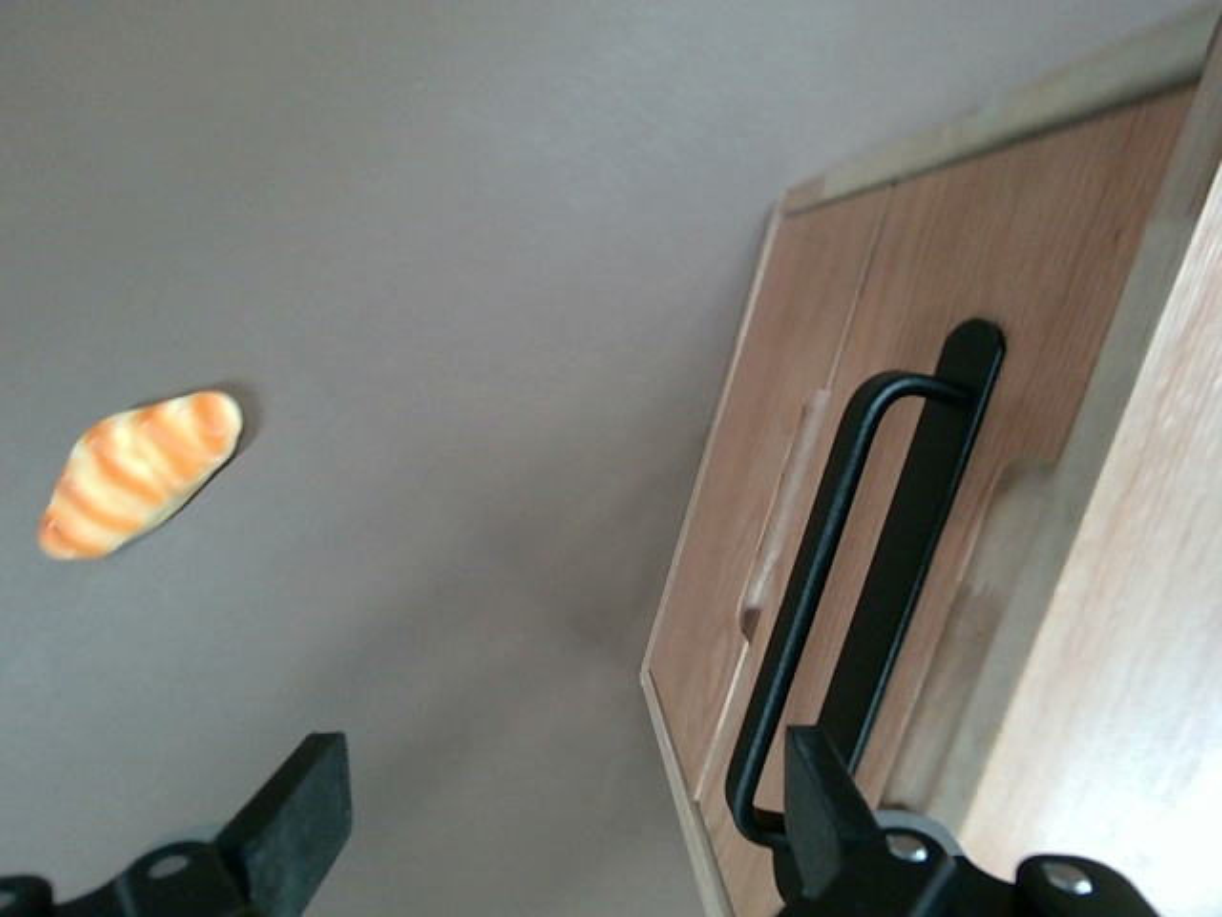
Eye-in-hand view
To place the drawer @ <917, 344> at the croissant, the robot would have to move it horizontally to the left in the image.
Pushing the croissant to the drawer @ <917, 344> moves it, in depth from the camera, closer
